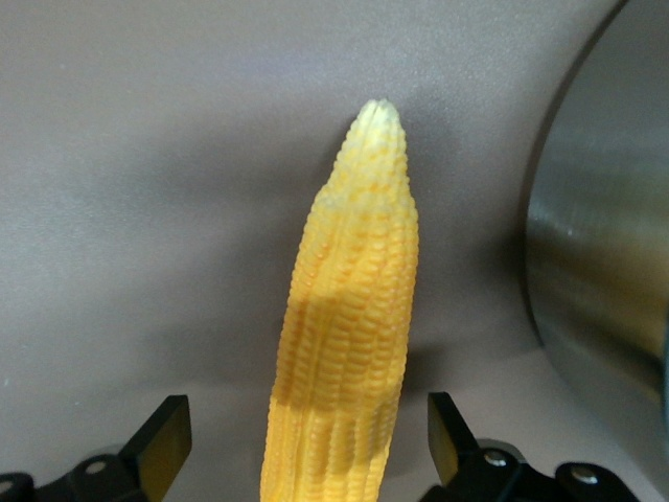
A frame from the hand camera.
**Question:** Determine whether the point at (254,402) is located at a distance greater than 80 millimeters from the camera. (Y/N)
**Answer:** Y

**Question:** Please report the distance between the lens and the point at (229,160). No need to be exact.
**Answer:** 158 millimeters

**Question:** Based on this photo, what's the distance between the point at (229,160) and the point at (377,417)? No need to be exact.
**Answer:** 111 millimeters

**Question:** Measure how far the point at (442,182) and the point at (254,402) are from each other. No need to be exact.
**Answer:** 131 millimeters

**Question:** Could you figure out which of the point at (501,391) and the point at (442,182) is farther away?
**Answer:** The point at (501,391)

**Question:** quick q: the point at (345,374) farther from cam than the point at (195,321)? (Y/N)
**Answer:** N

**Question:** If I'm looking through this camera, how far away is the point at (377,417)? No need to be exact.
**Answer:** 141 millimeters

